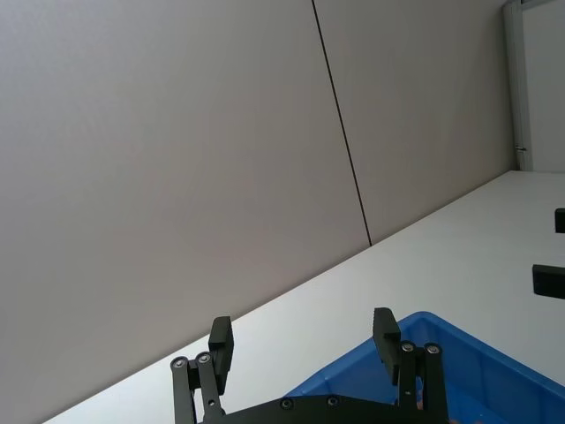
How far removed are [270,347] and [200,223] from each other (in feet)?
0.648

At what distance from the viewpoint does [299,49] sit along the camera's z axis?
0.537m

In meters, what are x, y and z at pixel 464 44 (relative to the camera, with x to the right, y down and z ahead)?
(0.351, -0.315, 0.669)

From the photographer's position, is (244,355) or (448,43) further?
(448,43)

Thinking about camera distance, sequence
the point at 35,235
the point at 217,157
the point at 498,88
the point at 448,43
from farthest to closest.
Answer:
1. the point at 498,88
2. the point at 448,43
3. the point at 217,157
4. the point at 35,235

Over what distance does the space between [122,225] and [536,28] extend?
786 mm

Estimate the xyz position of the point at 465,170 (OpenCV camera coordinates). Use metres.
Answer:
(0.384, -0.078, 0.732)

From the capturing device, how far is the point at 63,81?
40.7 cm

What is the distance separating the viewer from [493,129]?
2.439ft

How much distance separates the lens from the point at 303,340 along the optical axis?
1.507 feet

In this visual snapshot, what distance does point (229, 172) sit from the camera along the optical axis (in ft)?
1.684

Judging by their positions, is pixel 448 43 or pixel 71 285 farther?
pixel 448 43

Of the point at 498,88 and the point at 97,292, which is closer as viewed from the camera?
the point at 97,292

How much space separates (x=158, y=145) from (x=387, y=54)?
420 mm

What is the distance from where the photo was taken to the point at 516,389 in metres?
0.264

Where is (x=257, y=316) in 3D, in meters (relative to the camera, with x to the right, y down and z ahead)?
(-0.041, 0.168, 0.532)

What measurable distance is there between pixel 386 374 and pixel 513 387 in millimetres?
103

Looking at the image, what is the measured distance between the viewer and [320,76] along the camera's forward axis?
558 millimetres

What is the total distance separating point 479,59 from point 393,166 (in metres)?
0.293

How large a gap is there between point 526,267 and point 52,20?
26.53 inches

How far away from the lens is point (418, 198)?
2.269ft

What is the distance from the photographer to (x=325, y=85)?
56.4 cm

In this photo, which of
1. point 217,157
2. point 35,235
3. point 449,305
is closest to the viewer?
point 35,235
